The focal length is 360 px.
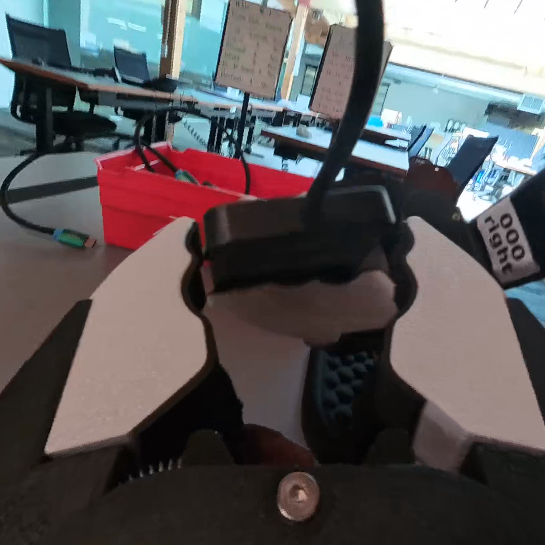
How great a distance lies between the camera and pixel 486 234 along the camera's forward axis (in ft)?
0.626

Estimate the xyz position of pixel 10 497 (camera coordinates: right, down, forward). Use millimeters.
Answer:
(-37, 32, 59)

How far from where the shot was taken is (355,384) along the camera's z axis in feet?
0.943

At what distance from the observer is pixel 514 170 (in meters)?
4.496

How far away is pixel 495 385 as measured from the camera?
0.067m

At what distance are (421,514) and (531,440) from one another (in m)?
0.025

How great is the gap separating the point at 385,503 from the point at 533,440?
2.9cm

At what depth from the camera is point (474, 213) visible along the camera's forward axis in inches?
161.04

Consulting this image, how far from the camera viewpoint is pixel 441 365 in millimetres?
71

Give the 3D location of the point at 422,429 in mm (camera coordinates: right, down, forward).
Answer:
(28, 29, 67)

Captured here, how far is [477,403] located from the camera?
0.211ft

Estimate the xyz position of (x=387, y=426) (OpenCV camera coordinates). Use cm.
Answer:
(2.5, 3.2, 7.8)

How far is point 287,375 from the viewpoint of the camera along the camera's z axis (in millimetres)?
311

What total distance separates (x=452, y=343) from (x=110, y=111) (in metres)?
5.165

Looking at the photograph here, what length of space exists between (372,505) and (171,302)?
6.0 cm

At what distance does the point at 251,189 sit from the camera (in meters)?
0.592
